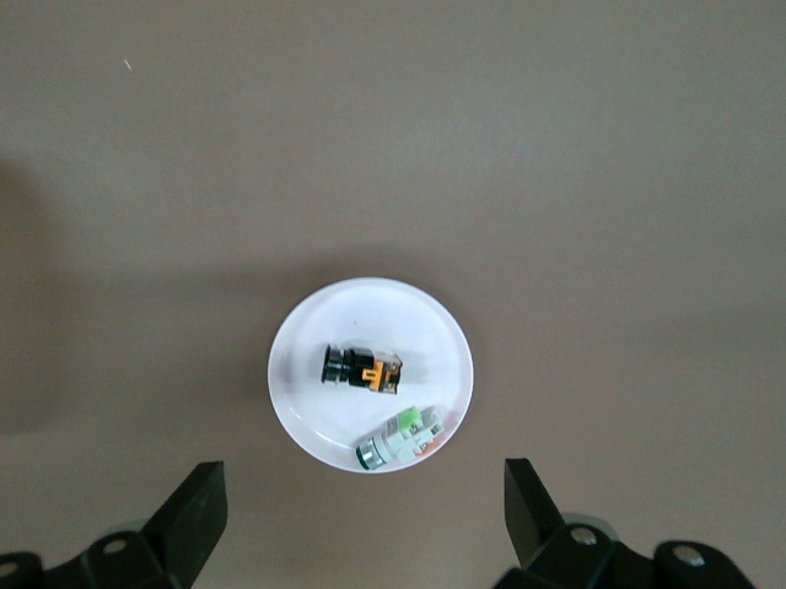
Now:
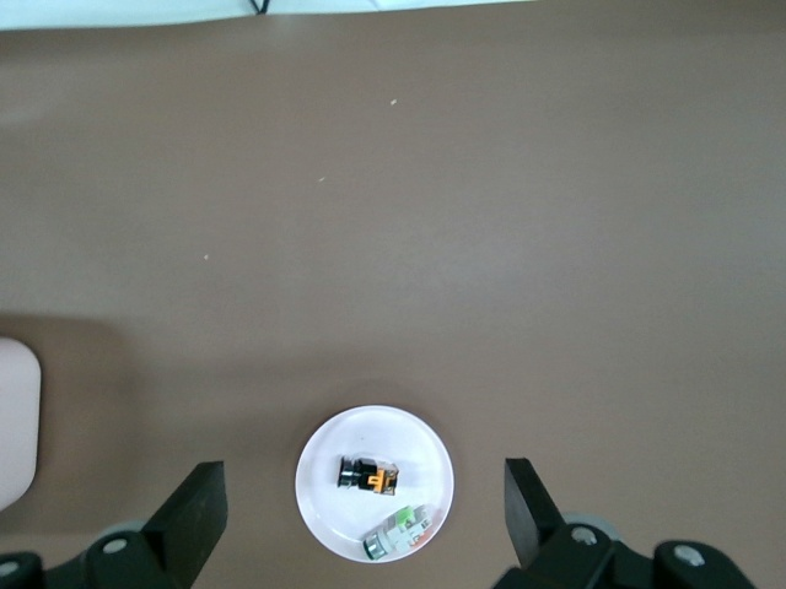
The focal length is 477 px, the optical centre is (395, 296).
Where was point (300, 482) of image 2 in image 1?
[274, 377]
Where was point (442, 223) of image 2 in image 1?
[472, 16]
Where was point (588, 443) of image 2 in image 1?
[651, 332]
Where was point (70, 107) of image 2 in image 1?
out of view
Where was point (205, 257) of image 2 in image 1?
[125, 63]
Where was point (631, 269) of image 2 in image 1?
[741, 92]
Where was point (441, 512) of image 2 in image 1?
[456, 414]
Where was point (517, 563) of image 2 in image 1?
on the gripper
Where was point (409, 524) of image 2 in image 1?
[415, 429]
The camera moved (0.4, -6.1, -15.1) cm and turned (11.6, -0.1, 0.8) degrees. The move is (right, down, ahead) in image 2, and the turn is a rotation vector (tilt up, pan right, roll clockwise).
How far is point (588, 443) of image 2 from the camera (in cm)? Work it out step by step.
In image 1: (651, 332)
Lens distortion: small
With the camera's turn undone = (651, 332) rotated by (-11.6, 0.1, -0.8) degrees = (663, 428)
Disparity in x = 663 - 588 = 75 px
Pixels from centre = 663 - 395 = 268 px
Depth = (focal length · move right - pixels from centre · move ahead) / disparity = (477 · 0.4 - 268 · (-15.1)) / 75 = (190.8 - (-4046.8)) / 75 = 4237.6 / 75 = 56.5 cm
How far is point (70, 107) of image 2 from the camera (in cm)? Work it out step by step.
In image 1: out of view, so can't triangulate
Estimated depth ≈ 56.9 cm
